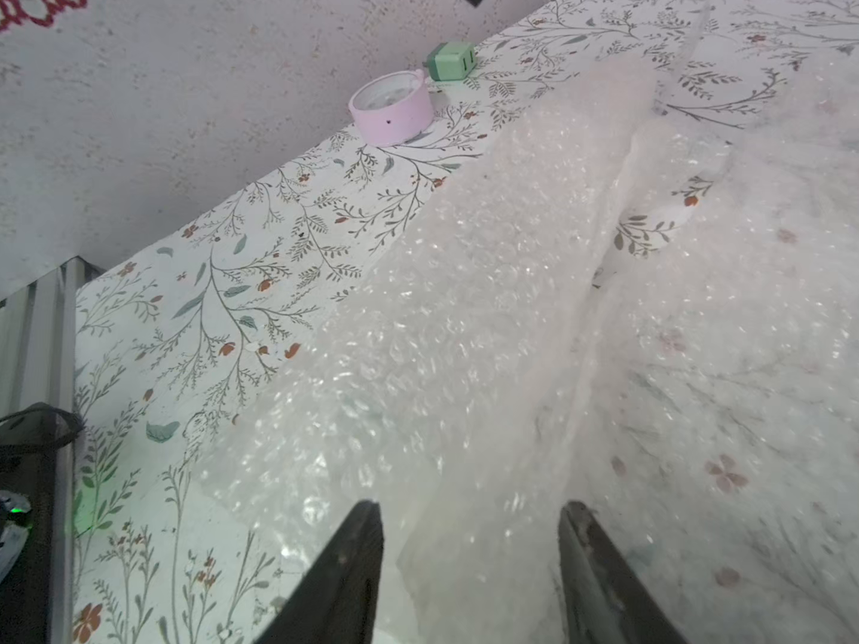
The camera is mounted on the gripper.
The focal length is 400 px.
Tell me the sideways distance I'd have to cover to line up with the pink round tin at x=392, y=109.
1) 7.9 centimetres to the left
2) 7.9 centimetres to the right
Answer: 1
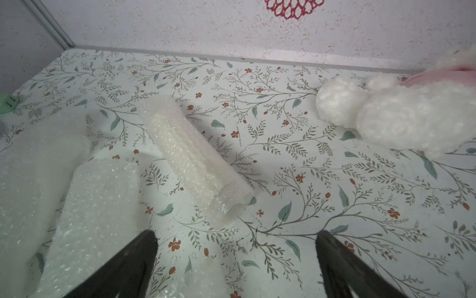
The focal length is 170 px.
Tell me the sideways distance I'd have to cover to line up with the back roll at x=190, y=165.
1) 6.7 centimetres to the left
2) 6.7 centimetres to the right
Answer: 1
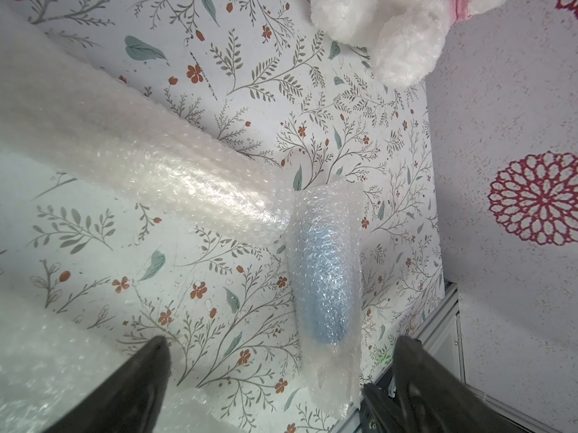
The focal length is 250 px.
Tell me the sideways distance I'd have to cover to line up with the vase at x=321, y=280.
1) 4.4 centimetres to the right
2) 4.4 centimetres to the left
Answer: 1
